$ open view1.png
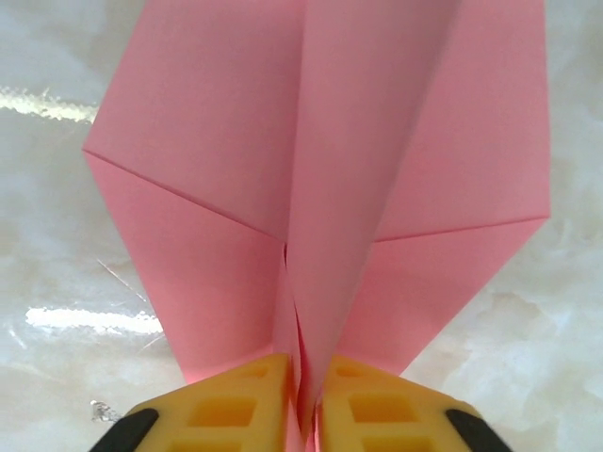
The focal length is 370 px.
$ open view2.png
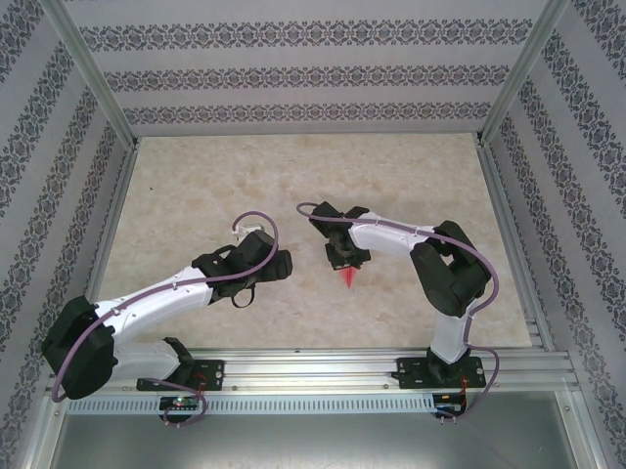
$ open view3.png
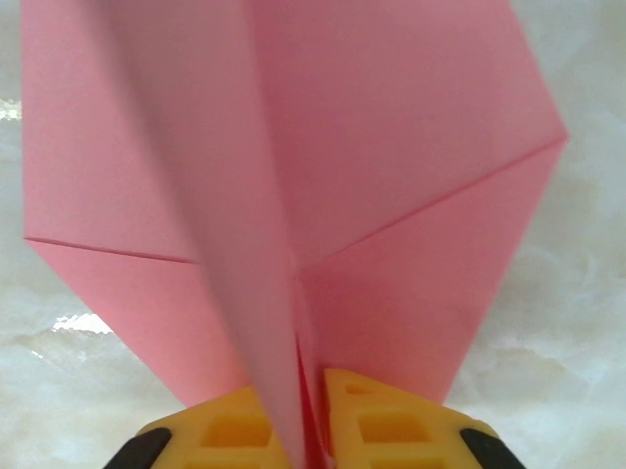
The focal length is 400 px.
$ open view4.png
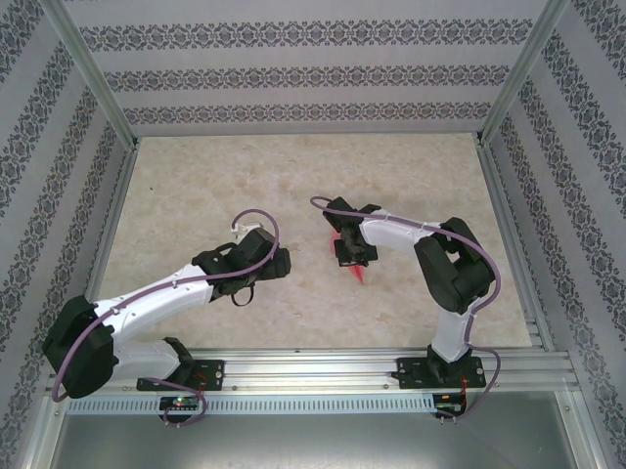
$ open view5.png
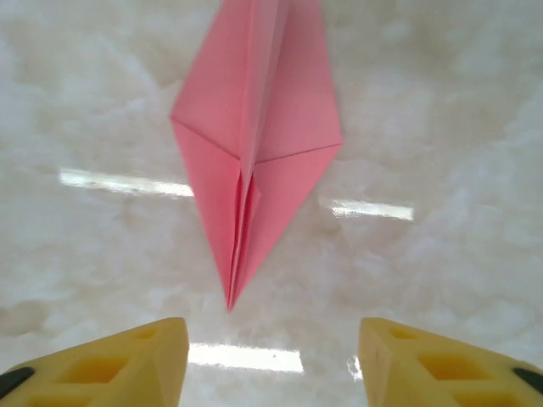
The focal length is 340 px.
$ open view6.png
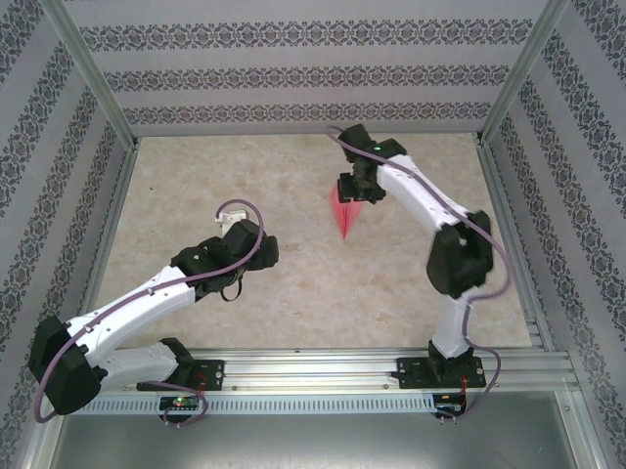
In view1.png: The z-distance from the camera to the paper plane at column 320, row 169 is 8.0 cm.
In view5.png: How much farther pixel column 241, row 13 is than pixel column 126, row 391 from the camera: 13.7 cm.
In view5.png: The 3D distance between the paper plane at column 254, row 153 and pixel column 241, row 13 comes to 8.2 cm.
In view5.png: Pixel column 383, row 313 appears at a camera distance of 22.3 cm.
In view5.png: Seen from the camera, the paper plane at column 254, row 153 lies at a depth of 20.6 cm.
